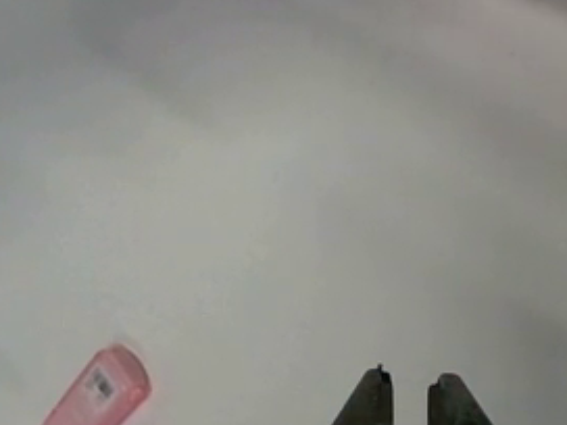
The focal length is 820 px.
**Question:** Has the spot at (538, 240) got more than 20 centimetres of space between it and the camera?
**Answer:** yes

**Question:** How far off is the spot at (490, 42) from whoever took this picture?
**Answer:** 27.5 centimetres or so.

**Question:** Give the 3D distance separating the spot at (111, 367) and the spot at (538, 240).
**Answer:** Around 18.1 centimetres.

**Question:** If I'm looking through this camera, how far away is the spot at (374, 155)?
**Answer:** The camera is 29.7 centimetres from the spot at (374, 155).

